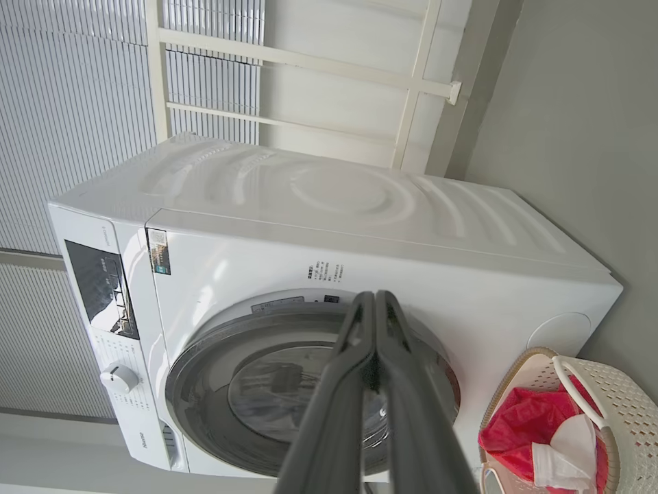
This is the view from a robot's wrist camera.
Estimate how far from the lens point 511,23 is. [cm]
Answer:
87.2 cm
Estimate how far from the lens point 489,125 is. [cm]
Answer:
98.1 cm
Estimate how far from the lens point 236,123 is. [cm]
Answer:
124.0 cm
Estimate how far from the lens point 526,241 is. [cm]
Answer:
54.2 cm
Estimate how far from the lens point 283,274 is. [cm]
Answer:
46.7 cm
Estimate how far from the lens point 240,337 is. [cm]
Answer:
46.9 cm
